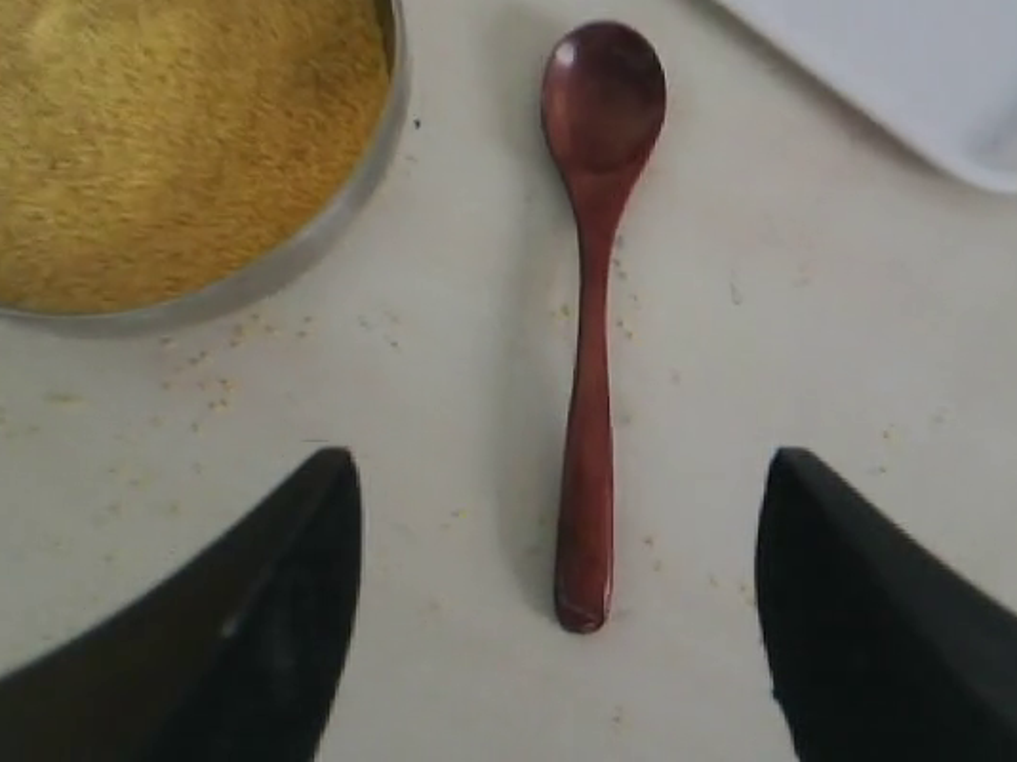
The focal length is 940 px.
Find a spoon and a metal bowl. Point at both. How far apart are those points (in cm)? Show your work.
Spoon: pixel (604, 84), depth ≈ 29.4 cm
Metal bowl: pixel (223, 296), depth ≈ 22.4 cm
Offset in the image plane ≈ 11.3 cm
Depth offset = 29.4 − 22.4 = 7.0 cm
Total distance = √(offset in the image plane² + depth offset²) = √(11.3² + 7.0²) = 13.3 cm
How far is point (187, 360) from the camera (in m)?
0.273
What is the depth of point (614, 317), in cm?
28.1
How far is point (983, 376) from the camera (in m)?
0.279
